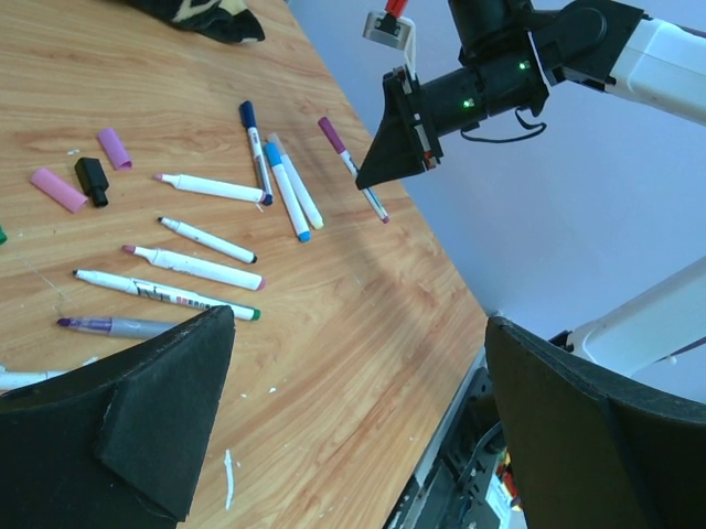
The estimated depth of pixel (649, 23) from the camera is 35.1 cm.
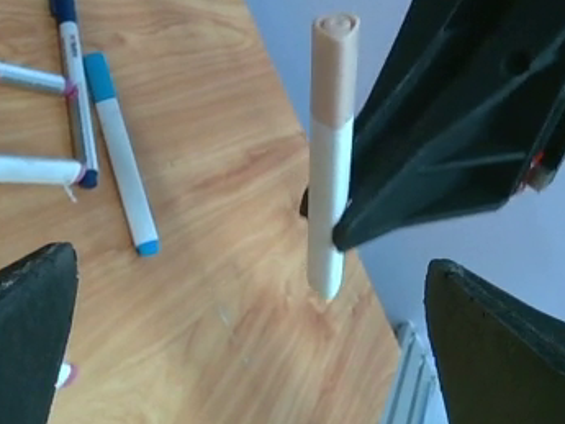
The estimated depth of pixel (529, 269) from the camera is 70.5 cm.
